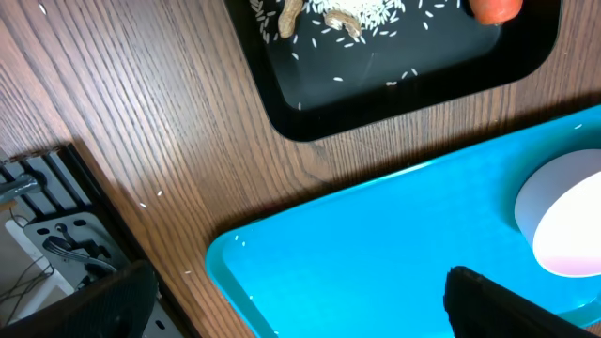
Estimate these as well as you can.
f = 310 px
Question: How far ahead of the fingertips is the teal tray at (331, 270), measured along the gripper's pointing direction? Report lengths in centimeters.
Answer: 17.8 cm

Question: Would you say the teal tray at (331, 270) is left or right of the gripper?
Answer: right

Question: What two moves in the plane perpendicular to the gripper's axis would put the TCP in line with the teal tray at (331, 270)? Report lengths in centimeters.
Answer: right 3.2 cm, down 17.2 cm

